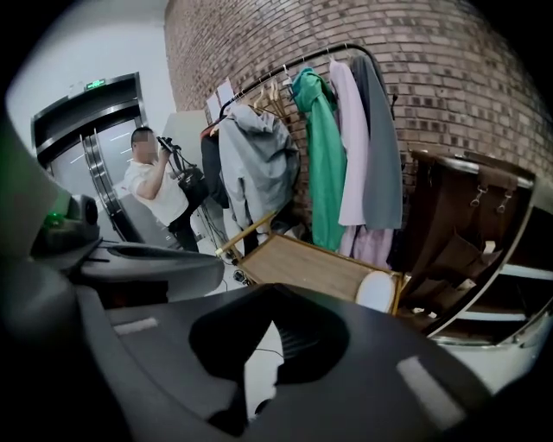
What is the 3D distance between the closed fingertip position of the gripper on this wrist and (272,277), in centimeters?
45.1

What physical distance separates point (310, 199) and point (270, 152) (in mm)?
471

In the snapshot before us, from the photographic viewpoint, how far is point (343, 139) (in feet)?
1.129

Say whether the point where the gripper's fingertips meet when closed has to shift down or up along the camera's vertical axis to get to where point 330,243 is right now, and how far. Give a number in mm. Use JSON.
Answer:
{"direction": "down", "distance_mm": 53}

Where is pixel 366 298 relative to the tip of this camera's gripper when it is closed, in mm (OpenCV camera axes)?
(281, 188, 211)

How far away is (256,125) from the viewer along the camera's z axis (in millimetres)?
604

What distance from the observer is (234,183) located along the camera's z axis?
2.098 feet

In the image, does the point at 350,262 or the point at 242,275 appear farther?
the point at 242,275

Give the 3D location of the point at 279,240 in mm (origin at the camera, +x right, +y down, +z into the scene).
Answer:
(14, 116, 717)

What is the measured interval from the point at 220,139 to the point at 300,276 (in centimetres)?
76.5

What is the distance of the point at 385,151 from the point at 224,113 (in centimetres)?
104.2

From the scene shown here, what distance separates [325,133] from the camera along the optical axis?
0.356 m

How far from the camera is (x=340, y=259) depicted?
0.508m

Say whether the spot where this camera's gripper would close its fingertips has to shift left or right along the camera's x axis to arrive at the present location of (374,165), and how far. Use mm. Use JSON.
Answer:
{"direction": "right", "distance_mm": 272}

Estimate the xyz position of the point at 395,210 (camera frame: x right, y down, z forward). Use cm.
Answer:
(33.4, -2.6, 29.4)

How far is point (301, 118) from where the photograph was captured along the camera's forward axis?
713 mm

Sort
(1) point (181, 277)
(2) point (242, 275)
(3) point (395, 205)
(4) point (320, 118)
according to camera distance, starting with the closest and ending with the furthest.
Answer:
1. (1) point (181, 277)
2. (3) point (395, 205)
3. (4) point (320, 118)
4. (2) point (242, 275)

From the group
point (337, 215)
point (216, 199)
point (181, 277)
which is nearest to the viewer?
point (181, 277)

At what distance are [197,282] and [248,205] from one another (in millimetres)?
677

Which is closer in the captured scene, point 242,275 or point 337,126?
point 337,126

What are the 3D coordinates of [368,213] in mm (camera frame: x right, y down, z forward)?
(286, -18, 360)

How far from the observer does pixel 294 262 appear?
22.11 inches

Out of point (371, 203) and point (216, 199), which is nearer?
point (371, 203)

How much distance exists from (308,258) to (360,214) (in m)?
0.291

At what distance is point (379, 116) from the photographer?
22.3 centimetres

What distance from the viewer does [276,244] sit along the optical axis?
0.691m

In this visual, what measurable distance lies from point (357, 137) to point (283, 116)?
2.271 ft
